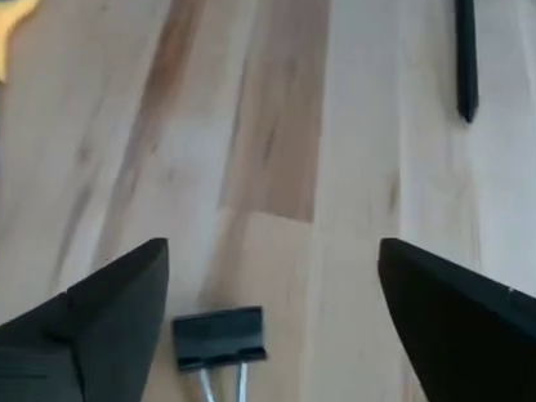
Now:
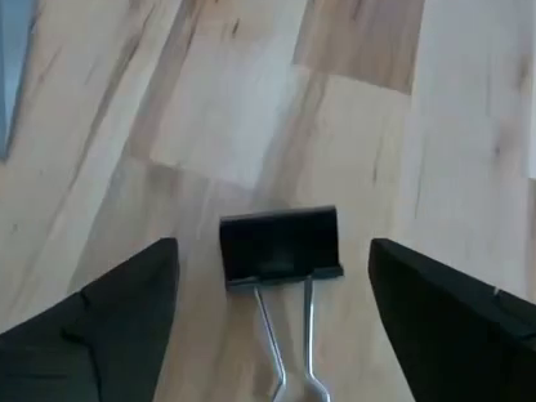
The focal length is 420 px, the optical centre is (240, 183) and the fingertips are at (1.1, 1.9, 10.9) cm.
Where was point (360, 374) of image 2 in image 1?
out of view
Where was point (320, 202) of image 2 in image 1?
[250, 304]
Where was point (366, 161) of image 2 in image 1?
[281, 283]
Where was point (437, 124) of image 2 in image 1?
[333, 247]
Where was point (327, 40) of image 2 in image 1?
[246, 185]
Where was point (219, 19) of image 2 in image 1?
[156, 170]
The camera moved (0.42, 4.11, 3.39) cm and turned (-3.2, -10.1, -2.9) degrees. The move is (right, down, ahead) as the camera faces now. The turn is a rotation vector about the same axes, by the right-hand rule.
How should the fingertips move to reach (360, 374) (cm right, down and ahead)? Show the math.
Match in image 1: out of view, so can't triangulate
Depth by eye ~ 11.6 cm
Right of the camera = (x - centre x) * depth / focal length = (360 - 240) * 11.6 / 420 = 3.3 cm
Down from the camera = (y - centre y) * depth / focal length = (374 - 183) * 11.6 / 420 = 5.3 cm
From the fingertips = (right, down, depth) - fingertips = (3.3, 5.3, 11.6) - (1.1, 1.9, 10.9) = (2.2, 3.4, 0.7) cm
Between the fingers? no
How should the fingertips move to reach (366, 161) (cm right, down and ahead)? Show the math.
Match in image 1: (281, 283)
Lens distortion: small
Without the rotation = (281, 283) rotated by (3.2, 10.1, 2.9) degrees = (352, 265)
Disparity in y = 265 - 161 = 104 px
Pixels from centre = 265 - 183 = 82 px
Depth = (focal length * move down - pixels from centre * move ahead) / disparity = (420 * 4.11 - 82 * 3.39) / 104 = (1726.2 - 277.98) / 104 = 1448.22 / 104 = 13.9 cm
Right of the camera = (x - centre x) * depth / focal length = (366 - 240) * 13.9 / 420 = 4.2 cm
Down from the camera = (y - centre y) * depth / focal length = (161 - 183) * 13.9 / 420 = -0.7 cm
From the fingertips = (right, down, depth) - fingertips = (4.2, -0.7, 13.9) - (1.1, 1.9, 10.9) = (3.1, -2.6, 3.0) cm
Between the fingers? no
